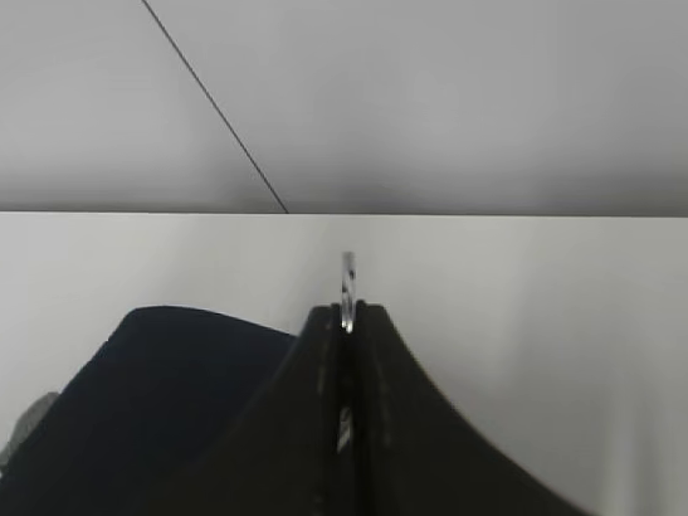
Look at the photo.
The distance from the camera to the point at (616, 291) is 33.8 cm.
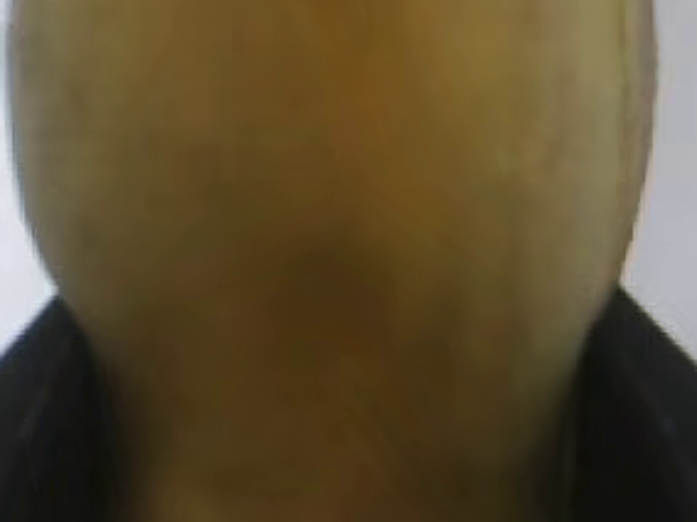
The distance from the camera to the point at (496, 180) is 9.0 cm.
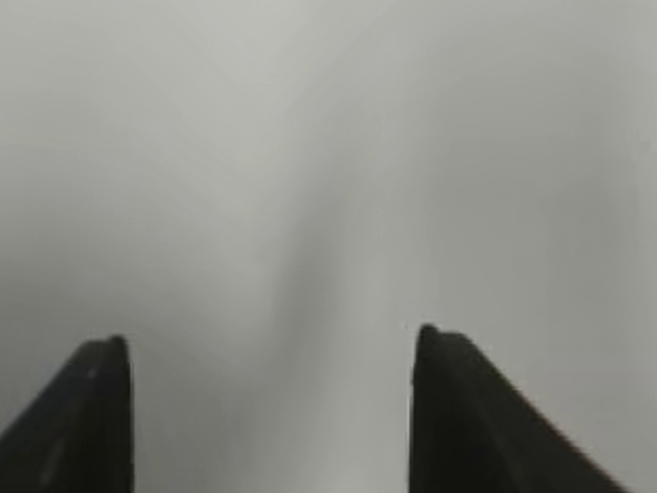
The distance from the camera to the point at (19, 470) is 8.8 cm.
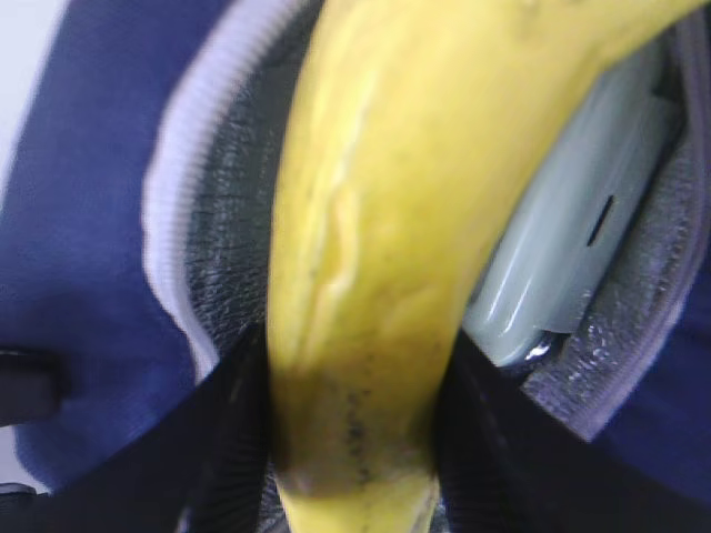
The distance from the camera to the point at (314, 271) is 7.8 cm.
